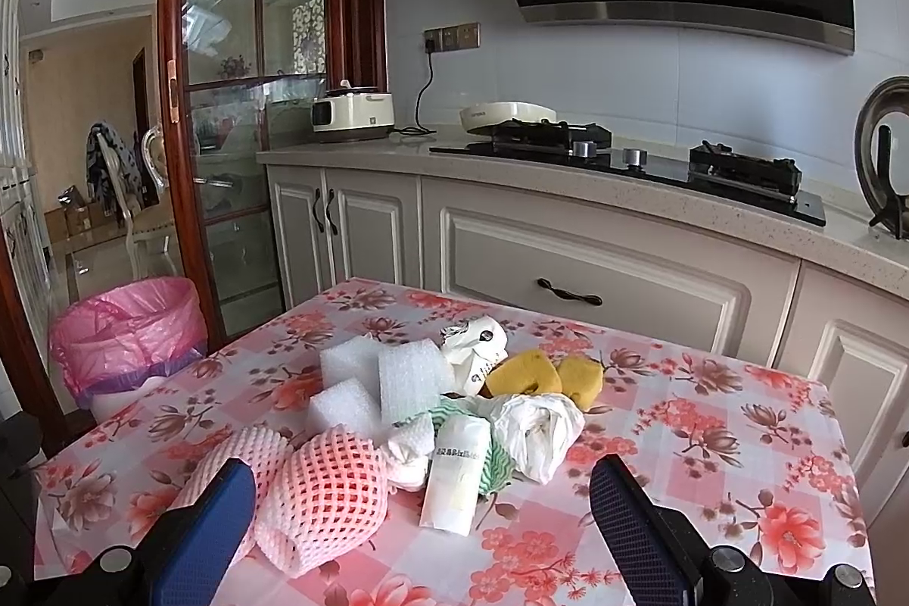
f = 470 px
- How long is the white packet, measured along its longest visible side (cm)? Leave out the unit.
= 9.3
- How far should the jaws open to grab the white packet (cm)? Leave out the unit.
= 4.1
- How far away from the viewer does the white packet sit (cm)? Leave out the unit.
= 34.2
